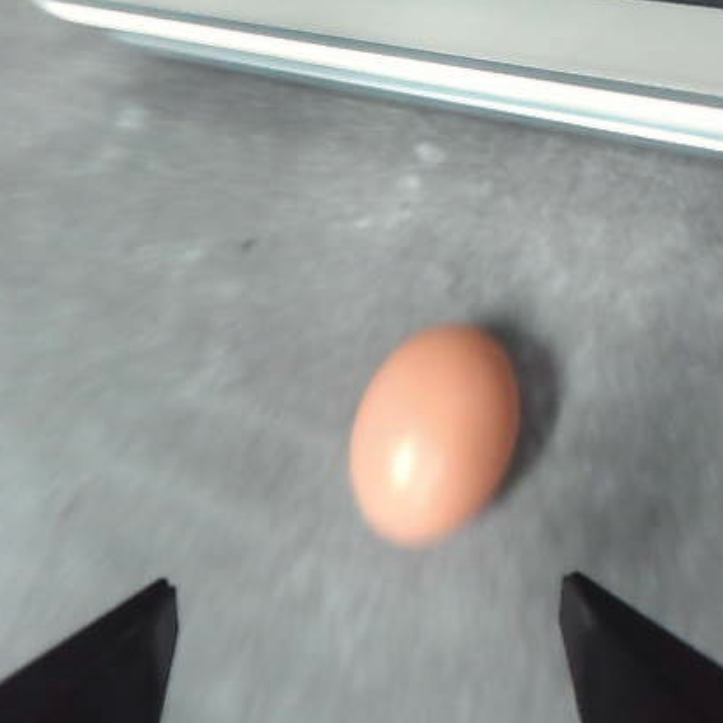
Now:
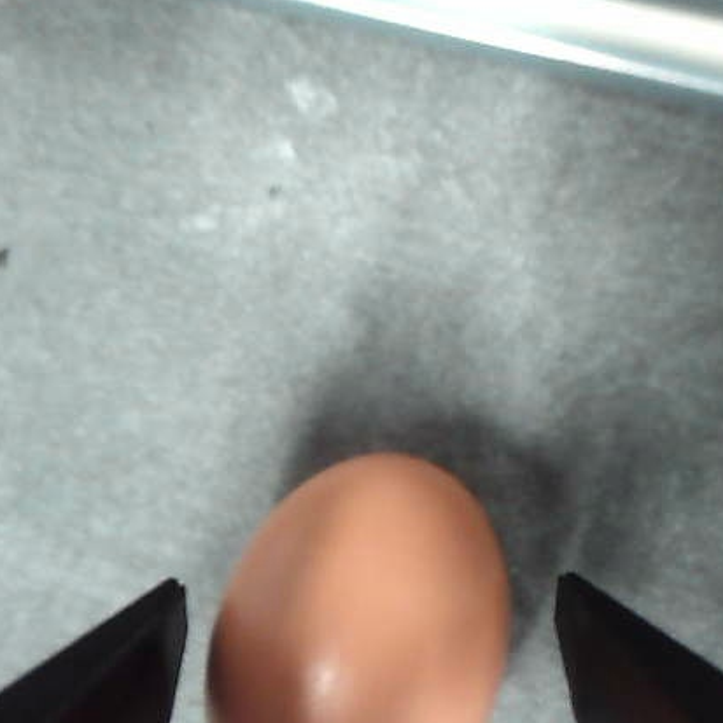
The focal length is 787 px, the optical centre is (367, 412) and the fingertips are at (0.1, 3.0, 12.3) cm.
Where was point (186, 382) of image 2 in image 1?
[346, 312]
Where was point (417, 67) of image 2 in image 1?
[491, 135]
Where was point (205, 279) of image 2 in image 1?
[361, 254]
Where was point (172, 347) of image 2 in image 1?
[340, 293]
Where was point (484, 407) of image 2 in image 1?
[519, 319]
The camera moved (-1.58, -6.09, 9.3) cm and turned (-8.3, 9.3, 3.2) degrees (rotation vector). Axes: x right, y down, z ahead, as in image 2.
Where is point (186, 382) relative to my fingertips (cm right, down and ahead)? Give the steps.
Match in image 1: (346, 312)
Lens distortion: small
Without the rotation = (346, 312) rotated by (8.3, -9.3, -3.2) degrees = (205, 195)
Shift in y = 195 − 382 = -187 px
Pixels from centre = 195 − 412 = -217 px
Depth = (focal length × move down − pixels from centre × move ahead) ÷ shift = (787 × (-6.09) − (-217) × 9.3) ÷ (-187) = (-4792.83 − (-2018.1)) ÷ (-187) = -2774.73 ÷ (-187) = 14.8 cm
Right of the camera = (x − centre x) × depth ÷ focal length = (186 − 367) × 14.8 ÷ 787 = -3.4 cm
Down from the camera = (y − centre y) × depth ÷ focal length = (382 − 412) × 14.8 ÷ 787 = -0.6 cm
Offset = (right, down, depth) − fingertips = (-3.4, -0.6, 14.8) − (0.1, 3.0, 12.3) = (-3.5, -3.6, 2.5) cm
Would closing now pinch that exact spot? no
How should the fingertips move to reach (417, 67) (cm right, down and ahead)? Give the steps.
Match in image 1: (491, 135)
Lens distortion: small
Without the rotation = (491, 135) rotated by (8.3, -9.3, -3.2) degrees = (346, -1)
Shift in x = 346 − 417 = -71 px
Pixels from centre = 346 − 367 = -21 px
Depth = (focal length × move right − pixels from centre × move ahead) ÷ shift = (787 × (-1.58) − (-21) × 9.3) ÷ (-71) = (-1243.46 − (-195.3)) ÷ (-71) = -1048.16 ÷ (-71) = 14.8 cm
Right of the camera = (x − centre x) × depth ÷ focal length = (417 − 367) × 14.8 ÷ 787 = 0.9 cm
Down from the camera = (y − centre y) × depth ÷ focal length = (67 − 412) × 14.8 ÷ 787 = -6.5 cm
Offset = (right, down, depth) − fingertips = (0.9, -6.5, 14.8) − (0.1, 3.0, 12.3) = (0.8, -9.5, 2.5) cm
Would closing now pinch that exact spot? no
